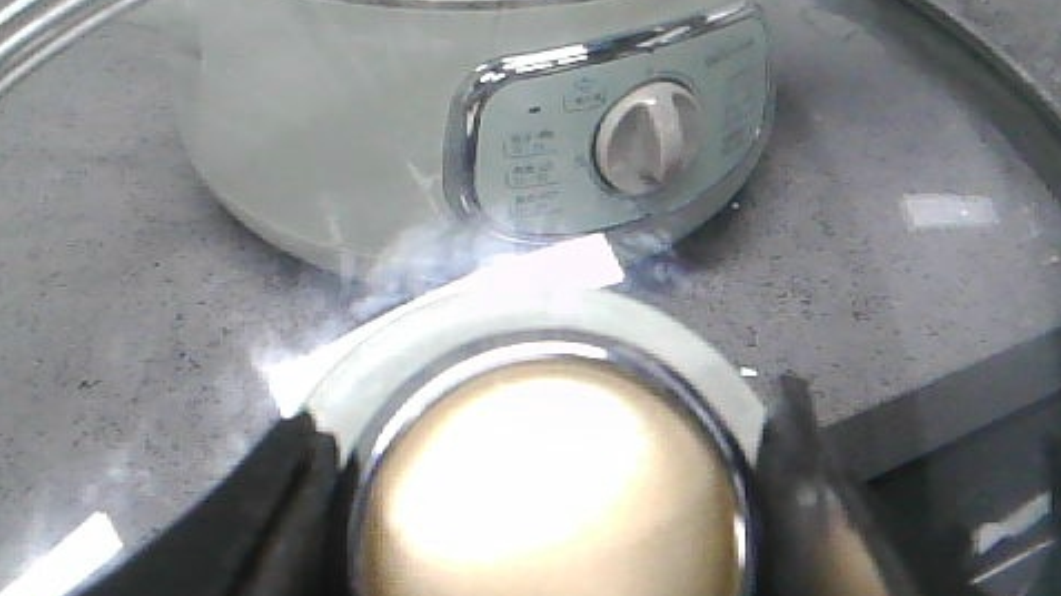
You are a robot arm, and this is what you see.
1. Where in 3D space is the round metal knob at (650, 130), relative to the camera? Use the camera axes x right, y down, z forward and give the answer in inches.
(1.1, -1.7, 14.4)
